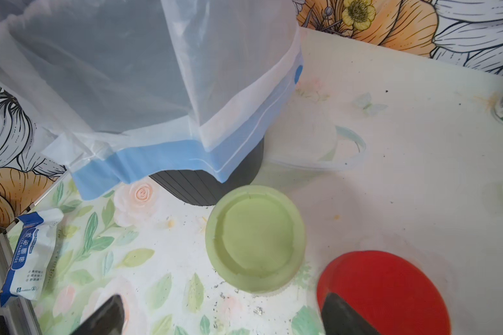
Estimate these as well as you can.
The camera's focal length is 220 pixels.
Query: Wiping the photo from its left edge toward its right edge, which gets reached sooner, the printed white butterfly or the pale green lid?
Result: the pale green lid
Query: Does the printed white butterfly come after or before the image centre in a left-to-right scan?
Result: after
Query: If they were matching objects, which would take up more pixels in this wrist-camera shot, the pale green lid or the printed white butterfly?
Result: the pale green lid
